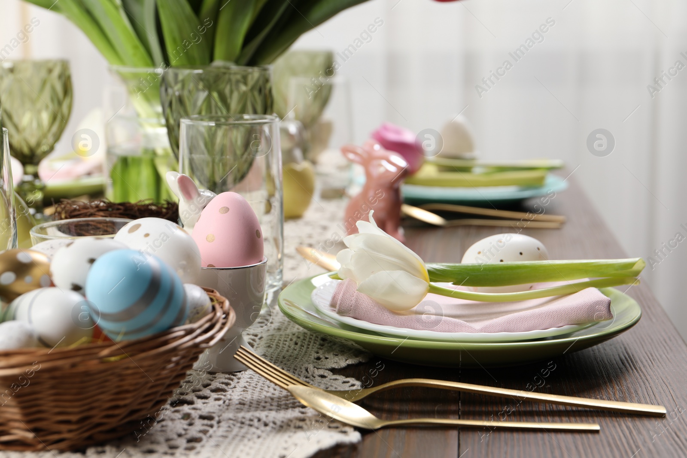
the gold spoon near (372, 421) measured length (cm) ... 16.2
the green plate near (457, 351) tip-to-tip length (cm) ... 19.8
the white plate near (426, 336) size along longest axis (cm) ... 16.0
the drinking glass near (241, 172) estimated length (cm) ... 12.7
the white plate near (426, 336) distance from the drinking glass near (241, 172) (cm) ... 20.2
width of the drinking glass near (241, 172) in scene (cm) ... 6.1
